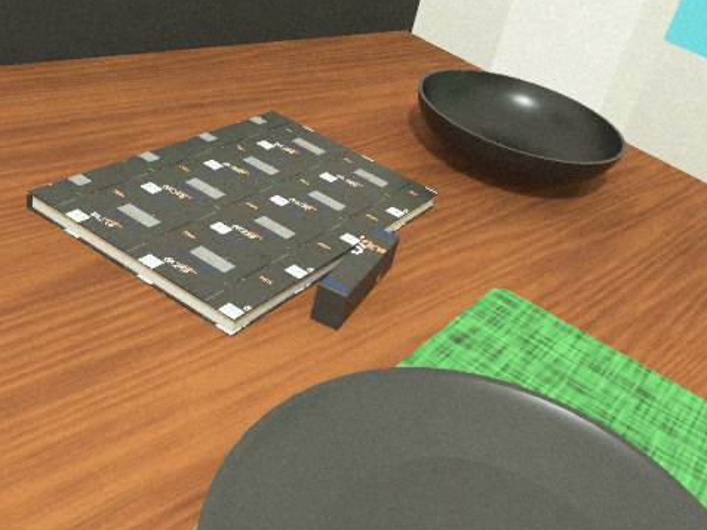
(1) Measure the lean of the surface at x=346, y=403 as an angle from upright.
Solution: 65 degrees
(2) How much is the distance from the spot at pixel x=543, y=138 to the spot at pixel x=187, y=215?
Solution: 36.6 cm
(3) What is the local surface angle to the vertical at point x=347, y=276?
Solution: 90 degrees
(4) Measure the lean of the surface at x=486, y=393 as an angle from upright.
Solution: 60 degrees
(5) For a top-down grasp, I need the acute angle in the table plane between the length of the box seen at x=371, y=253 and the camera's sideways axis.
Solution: 66 degrees
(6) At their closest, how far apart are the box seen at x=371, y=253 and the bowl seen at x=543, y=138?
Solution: 14.0 cm
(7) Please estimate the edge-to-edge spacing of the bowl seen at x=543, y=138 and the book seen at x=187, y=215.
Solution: 4.9 cm
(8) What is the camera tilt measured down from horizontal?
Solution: 32 degrees
